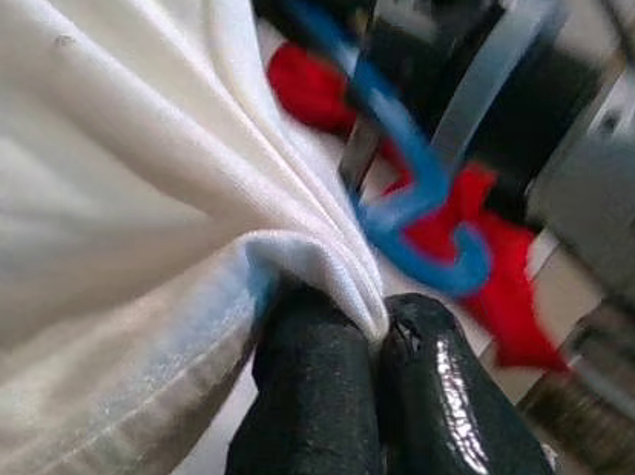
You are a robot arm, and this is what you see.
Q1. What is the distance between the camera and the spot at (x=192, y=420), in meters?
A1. 0.077 meters.

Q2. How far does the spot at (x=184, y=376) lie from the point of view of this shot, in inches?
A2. 3.0 inches.

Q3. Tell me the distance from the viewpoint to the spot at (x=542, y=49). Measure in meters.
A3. 0.176 meters.

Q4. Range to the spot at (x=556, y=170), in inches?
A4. 7.2 inches.

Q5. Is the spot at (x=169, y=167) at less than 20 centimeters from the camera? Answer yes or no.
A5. Yes.

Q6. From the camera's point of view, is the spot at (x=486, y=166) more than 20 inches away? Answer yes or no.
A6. No.

